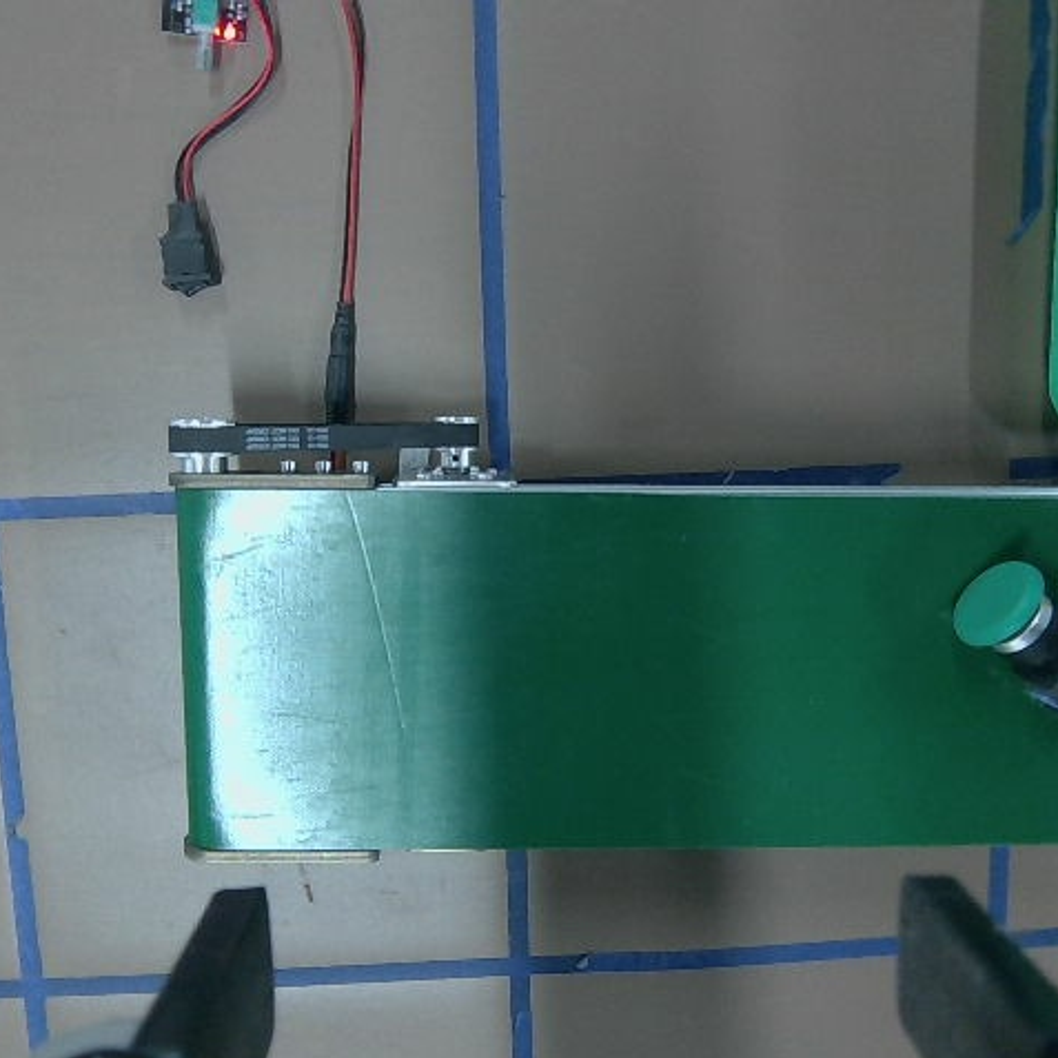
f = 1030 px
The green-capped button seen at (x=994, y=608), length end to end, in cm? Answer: 3.9 centimetres
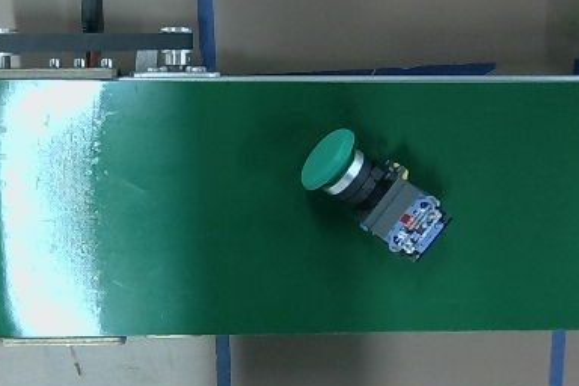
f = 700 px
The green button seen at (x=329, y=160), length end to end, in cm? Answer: 4.0 centimetres
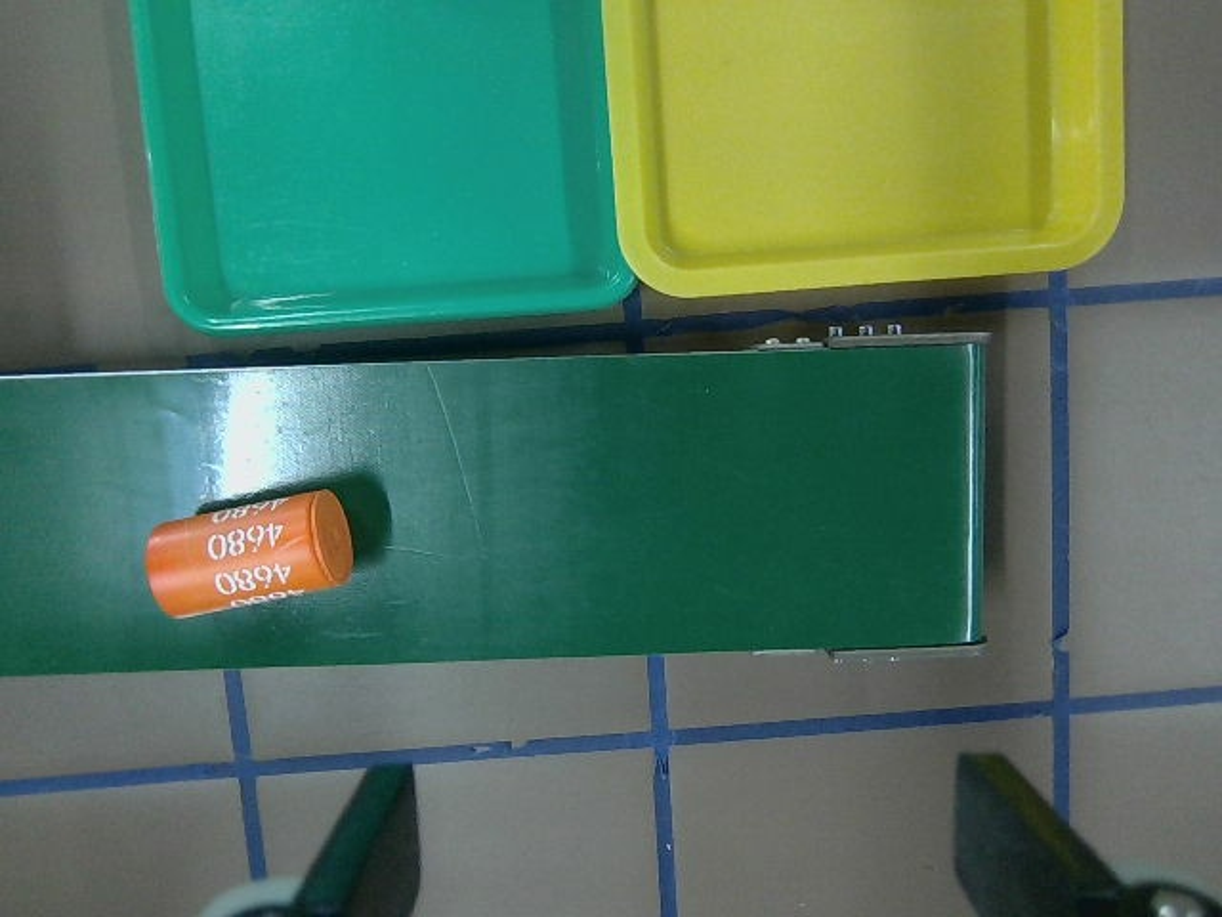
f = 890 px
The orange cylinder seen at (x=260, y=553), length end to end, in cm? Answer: 9.4 centimetres
